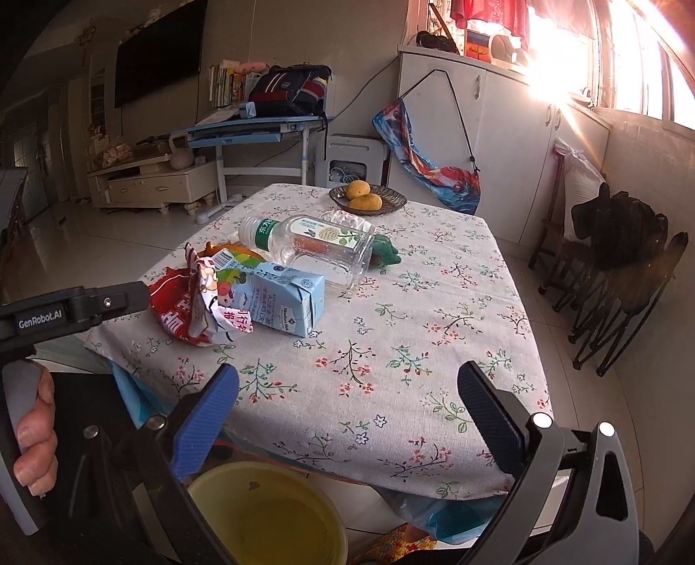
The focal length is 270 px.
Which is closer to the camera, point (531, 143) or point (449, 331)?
point (449, 331)

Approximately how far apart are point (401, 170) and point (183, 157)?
1330 millimetres

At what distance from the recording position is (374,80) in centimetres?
113.1

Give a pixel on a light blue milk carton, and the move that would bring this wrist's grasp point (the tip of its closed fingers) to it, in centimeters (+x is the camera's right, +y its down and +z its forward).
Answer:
(278, 300), offset (-6.0, -2.9, 9.5)

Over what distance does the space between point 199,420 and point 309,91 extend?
1282mm

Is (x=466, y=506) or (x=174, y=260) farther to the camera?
(x=174, y=260)

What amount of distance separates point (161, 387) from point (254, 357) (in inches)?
4.28

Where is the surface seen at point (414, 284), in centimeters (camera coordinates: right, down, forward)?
(8.1, -0.9, 31.9)

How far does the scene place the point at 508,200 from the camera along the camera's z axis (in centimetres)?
115.7

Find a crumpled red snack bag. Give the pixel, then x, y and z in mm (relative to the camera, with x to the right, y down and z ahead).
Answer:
(187,309), at (-152, 16, 220)

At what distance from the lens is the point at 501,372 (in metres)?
0.211

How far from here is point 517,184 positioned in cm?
108.8

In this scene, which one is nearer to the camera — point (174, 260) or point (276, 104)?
point (174, 260)

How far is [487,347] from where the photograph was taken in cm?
23.6

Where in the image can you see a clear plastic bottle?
[309, 241]

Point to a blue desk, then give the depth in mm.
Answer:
(256, 131), 1043 mm

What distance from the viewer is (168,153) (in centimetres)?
127.5

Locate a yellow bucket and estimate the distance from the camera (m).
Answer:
(265, 513), 0.359 m

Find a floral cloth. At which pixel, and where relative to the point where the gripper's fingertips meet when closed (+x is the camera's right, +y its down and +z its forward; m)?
(413, 313), offset (0.067, -0.014, 0.144)

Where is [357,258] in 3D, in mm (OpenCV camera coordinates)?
(10, -34, 271)

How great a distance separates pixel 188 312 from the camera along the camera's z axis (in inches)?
8.53

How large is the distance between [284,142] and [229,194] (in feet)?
1.912

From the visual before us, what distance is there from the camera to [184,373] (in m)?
0.191
